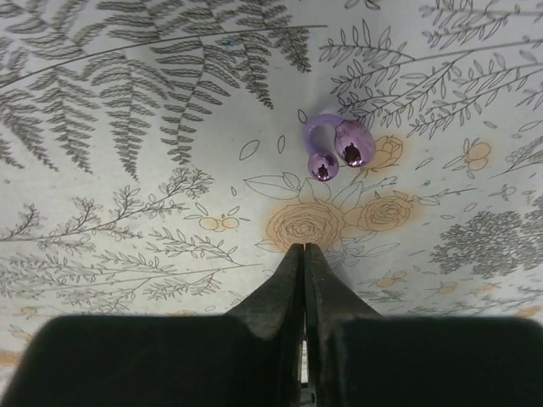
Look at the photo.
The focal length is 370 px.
From this vantage point, how far off is the point at (72,187) in m? Just the number.
0.165
How far is the point at (89,26) from where the picture was taken in m? Just the number.
0.118
distance from camera to the point at (219,59) in m? Just the number.
0.125
Does the camera see the point at (110,303) at a greater distance than the point at (335,235)? Write 1 for yes and 0 for no.
1
Say whether the point at (166,65) is located less than 0.09 m from the camera that shot this. Write 1 for yes and 0 for no.
0
Let me check the distance from the point at (110,303) to the point at (429,194). (Unit: m) Just the number.
0.198
The point at (72,187) and the point at (335,235): distance in m? Just the number.
0.124
